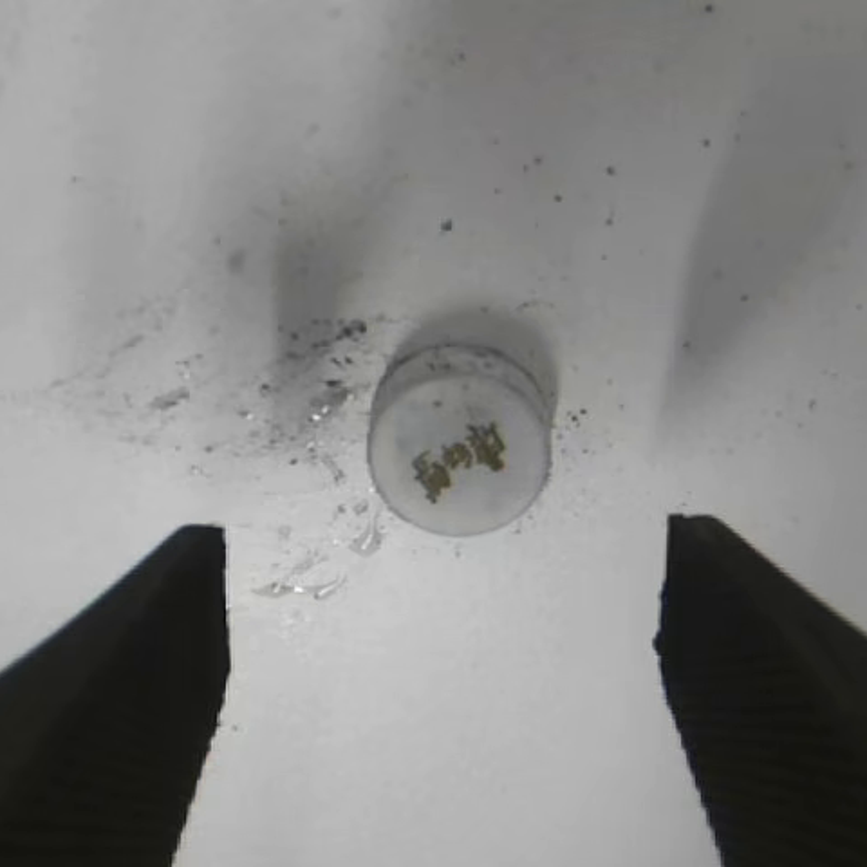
**Question:** up/down in my cam frame to face the cap @ (461, 443)
[a] up
[b] down
**Answer:** a

**Question:** I need the approach-axis distance from the fingertips to the cap @ (461, 443).
**Answer:** 2.2 cm

